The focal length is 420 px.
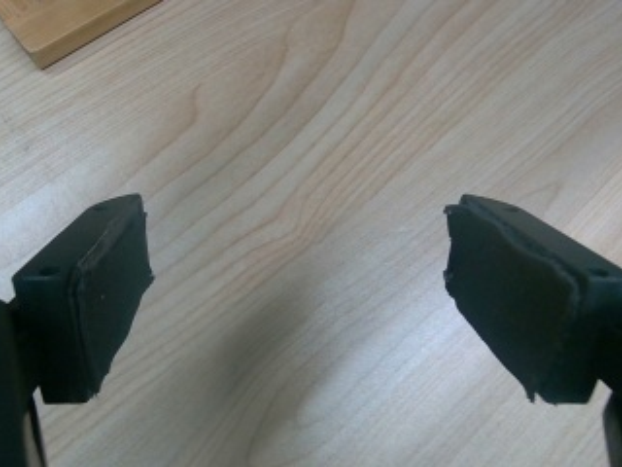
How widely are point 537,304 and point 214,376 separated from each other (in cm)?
10.8

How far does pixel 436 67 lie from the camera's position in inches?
8.04

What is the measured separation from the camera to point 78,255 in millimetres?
73

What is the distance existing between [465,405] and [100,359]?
0.136m

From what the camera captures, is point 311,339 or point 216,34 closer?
point 311,339

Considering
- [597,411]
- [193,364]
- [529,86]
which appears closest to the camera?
[193,364]

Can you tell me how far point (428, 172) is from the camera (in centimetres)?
18.7

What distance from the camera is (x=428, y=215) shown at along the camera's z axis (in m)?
0.182

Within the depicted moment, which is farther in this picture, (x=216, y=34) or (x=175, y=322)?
(x=216, y=34)

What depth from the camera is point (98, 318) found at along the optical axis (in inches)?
2.96

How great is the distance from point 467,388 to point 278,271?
0.083 m

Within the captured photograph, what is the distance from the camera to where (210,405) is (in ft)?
0.477

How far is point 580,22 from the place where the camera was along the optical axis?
0.229m

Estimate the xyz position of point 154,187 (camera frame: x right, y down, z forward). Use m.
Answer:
(-0.062, -0.018, 0.163)

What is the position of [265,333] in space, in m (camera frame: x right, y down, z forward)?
(-0.017, 0.037, 0.156)

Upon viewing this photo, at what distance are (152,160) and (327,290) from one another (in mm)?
87

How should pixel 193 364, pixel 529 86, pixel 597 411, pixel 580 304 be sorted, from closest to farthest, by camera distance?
pixel 580 304, pixel 193 364, pixel 597 411, pixel 529 86

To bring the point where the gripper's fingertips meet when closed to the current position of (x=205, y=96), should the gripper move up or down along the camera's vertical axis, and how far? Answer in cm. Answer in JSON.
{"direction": "up", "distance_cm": 5.4}

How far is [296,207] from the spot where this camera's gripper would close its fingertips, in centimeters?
6.4

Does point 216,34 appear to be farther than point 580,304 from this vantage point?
Yes

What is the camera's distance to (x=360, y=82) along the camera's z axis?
7.64 inches

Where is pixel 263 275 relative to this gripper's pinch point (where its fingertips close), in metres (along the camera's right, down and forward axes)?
(-0.013, 0.021, 0.054)

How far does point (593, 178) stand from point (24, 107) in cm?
24.9

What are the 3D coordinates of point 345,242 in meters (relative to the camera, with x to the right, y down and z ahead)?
(0.013, 0.004, 0.171)

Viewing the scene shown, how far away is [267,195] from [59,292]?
0.360ft

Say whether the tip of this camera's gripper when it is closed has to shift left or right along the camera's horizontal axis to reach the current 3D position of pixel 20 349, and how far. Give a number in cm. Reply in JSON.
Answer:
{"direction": "left", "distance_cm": 3.9}

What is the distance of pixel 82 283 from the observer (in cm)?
6.9
